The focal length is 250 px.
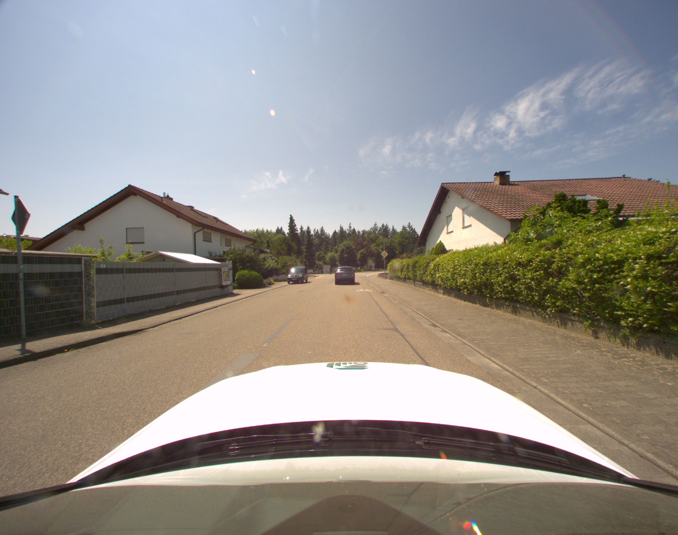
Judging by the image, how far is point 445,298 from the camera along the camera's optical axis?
1100 centimetres

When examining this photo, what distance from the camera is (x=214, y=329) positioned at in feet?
21.9

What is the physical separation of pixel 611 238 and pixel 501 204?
412 inches

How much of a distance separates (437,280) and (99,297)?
42.2 feet

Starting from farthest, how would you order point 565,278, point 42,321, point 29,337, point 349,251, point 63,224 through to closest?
point 349,251, point 63,224, point 42,321, point 29,337, point 565,278

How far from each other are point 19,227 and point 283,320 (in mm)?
6436

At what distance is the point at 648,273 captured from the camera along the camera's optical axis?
357cm

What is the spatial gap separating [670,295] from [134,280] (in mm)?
13335

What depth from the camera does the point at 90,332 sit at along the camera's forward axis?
6282 millimetres

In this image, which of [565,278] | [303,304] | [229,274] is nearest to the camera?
[565,278]

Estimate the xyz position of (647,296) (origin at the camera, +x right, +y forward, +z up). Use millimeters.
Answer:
(5052, 4216, -499)

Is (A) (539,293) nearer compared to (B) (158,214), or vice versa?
(A) (539,293)

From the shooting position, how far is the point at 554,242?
232 inches

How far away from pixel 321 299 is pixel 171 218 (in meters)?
16.3

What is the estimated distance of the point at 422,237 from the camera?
85.4ft

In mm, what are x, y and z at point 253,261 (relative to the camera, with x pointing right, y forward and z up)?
(-7858, 22022, 397)

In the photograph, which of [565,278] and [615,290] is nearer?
[615,290]

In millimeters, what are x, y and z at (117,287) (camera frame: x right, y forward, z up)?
(-7447, 8349, -697)

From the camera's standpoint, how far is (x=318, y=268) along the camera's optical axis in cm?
6946

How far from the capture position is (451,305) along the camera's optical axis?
9.12 meters

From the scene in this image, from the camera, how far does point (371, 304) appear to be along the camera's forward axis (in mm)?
10154

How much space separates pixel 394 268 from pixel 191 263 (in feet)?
52.1

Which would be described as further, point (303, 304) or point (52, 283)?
point (303, 304)
